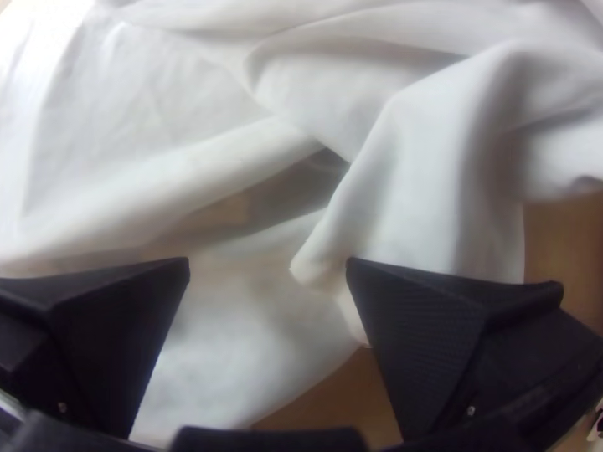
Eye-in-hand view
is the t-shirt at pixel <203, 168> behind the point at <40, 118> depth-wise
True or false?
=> false
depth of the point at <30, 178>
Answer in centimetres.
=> Close to 15.0 centimetres.
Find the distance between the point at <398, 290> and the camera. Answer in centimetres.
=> Looks like 7.8 centimetres.
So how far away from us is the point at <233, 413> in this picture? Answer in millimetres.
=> Its depth is about 127 millimetres.
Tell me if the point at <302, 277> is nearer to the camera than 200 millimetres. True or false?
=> true
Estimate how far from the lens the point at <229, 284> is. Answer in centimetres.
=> It's roughly 13.9 centimetres from the lens.
